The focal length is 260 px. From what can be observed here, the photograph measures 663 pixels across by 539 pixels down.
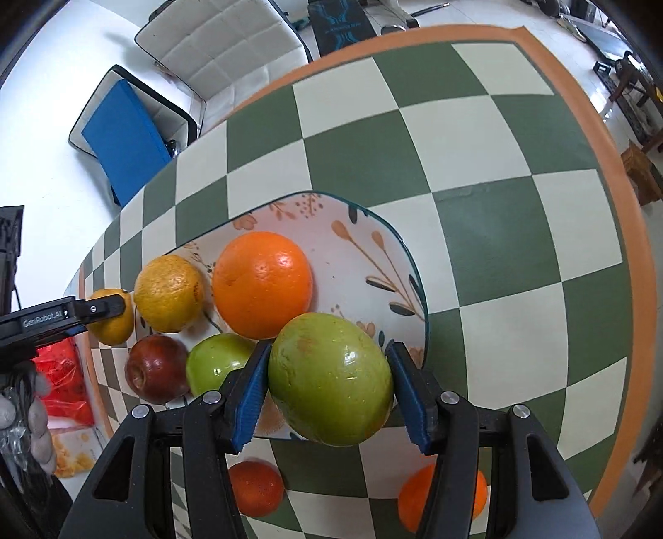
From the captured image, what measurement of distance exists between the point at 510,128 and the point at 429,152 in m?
0.073

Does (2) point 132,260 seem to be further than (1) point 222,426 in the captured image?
Yes

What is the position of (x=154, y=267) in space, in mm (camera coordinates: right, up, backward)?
(-128, 10, -155)

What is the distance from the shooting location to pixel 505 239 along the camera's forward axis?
133 millimetres

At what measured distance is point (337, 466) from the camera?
0.166 meters

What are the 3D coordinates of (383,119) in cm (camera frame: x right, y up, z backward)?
(4.1, 12.3, -16.2)

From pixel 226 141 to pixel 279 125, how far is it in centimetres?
6.2

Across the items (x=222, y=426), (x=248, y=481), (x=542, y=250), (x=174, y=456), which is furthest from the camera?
(x=174, y=456)

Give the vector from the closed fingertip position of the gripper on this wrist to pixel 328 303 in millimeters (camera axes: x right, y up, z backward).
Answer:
(-1, 23, -35)

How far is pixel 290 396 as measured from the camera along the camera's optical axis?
86mm

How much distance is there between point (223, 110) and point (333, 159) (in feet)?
2.419

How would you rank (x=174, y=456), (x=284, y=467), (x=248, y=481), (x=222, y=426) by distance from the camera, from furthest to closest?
(x=174, y=456) > (x=284, y=467) > (x=248, y=481) > (x=222, y=426)

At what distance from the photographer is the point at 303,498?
17.5 centimetres

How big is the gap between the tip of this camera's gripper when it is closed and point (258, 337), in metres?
0.045

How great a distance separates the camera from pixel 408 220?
0.156 metres

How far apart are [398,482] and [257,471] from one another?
115 mm

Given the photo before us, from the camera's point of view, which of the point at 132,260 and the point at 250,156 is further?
the point at 132,260

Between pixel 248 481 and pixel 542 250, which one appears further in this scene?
pixel 248 481

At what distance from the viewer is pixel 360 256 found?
0.499ft

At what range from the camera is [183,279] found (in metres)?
0.164

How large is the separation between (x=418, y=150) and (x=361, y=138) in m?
0.044

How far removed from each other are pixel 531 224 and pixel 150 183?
408mm

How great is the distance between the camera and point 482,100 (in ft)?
0.439

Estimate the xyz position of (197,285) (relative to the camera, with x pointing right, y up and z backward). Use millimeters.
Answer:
(-100, -3, -177)

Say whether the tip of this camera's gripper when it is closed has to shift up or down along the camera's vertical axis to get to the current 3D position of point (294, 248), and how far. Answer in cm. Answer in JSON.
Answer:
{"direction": "up", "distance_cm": 5.5}

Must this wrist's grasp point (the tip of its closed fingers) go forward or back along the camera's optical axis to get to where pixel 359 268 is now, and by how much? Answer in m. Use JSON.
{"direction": "forward", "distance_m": 0.026}

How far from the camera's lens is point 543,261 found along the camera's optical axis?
0.123 metres
